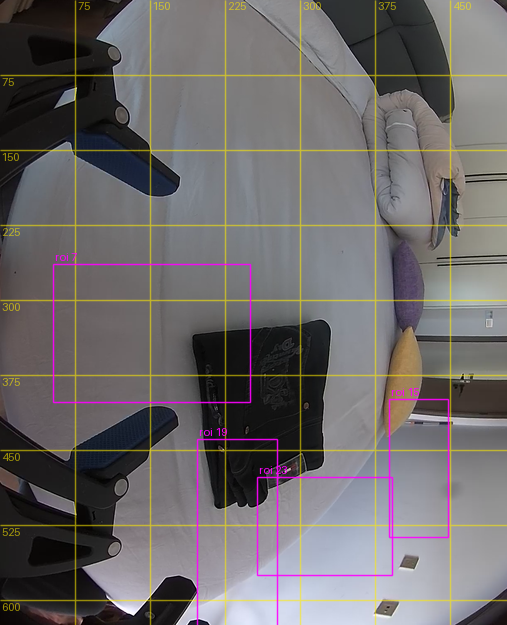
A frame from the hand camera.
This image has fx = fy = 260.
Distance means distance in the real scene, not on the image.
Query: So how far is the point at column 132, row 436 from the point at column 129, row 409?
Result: Roughly 12.7 cm
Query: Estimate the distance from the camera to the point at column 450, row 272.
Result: Roughly 224.3 cm
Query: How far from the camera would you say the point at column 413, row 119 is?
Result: Roughly 67.2 cm
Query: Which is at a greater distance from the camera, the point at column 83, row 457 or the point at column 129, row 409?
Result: The point at column 129, row 409
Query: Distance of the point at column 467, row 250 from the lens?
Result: Roughly 205.4 cm
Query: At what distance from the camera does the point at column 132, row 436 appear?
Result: Roughly 7.9 cm
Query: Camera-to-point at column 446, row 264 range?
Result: Roughly 225.7 cm
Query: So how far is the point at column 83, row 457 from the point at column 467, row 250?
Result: Roughly 321.7 cm
